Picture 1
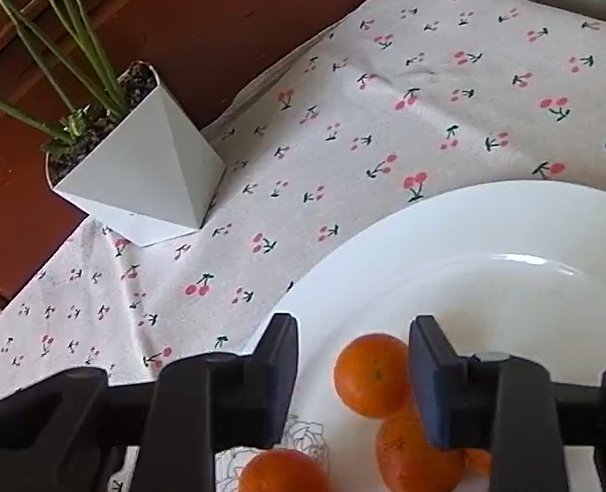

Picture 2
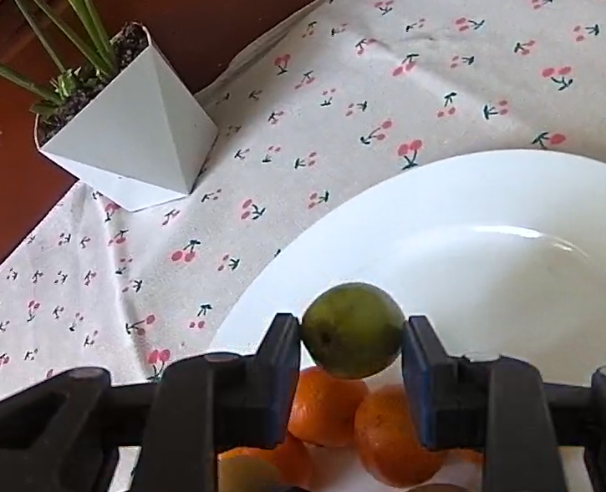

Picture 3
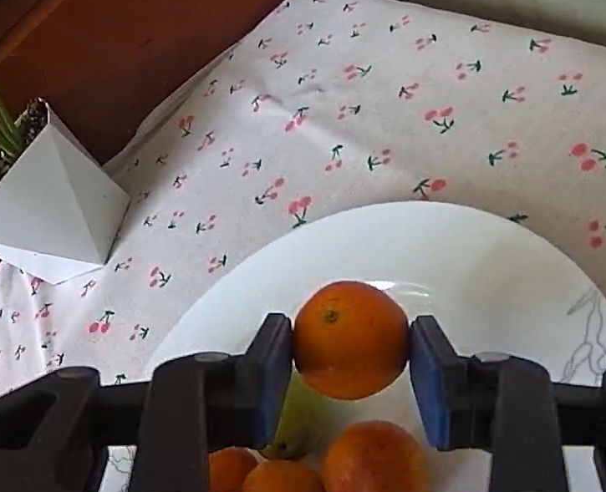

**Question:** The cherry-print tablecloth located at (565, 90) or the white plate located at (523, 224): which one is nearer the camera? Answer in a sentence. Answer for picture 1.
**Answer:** It looks like the white plate is nearer.

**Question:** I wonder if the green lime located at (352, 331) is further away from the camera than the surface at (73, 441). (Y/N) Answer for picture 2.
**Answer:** Y.

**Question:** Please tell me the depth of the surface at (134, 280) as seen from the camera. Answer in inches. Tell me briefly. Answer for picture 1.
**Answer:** 14.9 in from the camera.

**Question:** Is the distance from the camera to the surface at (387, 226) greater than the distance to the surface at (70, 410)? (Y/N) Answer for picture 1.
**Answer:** Y.

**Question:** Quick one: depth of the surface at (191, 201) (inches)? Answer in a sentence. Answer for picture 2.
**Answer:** Its depth is about 14.1 in.

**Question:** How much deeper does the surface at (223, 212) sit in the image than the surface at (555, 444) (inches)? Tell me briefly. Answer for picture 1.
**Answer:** Looks like 12.0 in.

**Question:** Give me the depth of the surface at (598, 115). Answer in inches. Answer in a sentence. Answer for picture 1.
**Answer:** It's roughly 9.7 in from the lens.

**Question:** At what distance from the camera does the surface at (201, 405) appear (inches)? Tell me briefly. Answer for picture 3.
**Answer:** Approximately 3.3 in.

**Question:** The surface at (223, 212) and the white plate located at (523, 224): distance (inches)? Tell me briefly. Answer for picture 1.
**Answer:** Around 7.8 in, point to point.

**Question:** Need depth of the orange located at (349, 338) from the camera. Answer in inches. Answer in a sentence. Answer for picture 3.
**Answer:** It's about 5.2 in away.

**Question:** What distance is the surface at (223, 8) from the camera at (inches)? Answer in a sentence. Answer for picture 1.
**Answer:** I'd estimate 15.9 in.

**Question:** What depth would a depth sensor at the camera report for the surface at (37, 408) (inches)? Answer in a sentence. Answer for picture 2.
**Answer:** Its depth is about 3.3 in.

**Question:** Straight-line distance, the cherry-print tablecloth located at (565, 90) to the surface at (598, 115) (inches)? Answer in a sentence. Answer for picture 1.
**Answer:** It's about 1.1 in.

